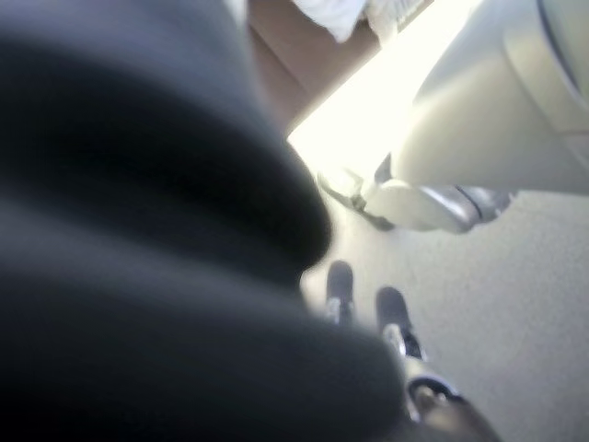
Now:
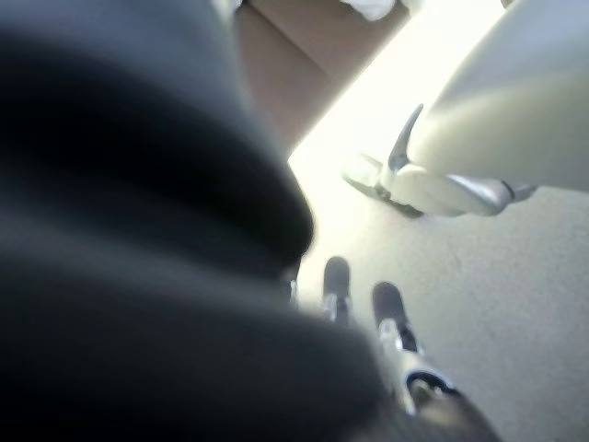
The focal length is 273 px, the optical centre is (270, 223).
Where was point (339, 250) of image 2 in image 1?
hidden
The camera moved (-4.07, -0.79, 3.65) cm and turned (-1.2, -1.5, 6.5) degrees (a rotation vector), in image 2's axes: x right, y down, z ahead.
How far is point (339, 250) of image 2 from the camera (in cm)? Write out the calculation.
Same point in image 1: hidden, so can't triangulate
Depth ≈ 61.5 cm
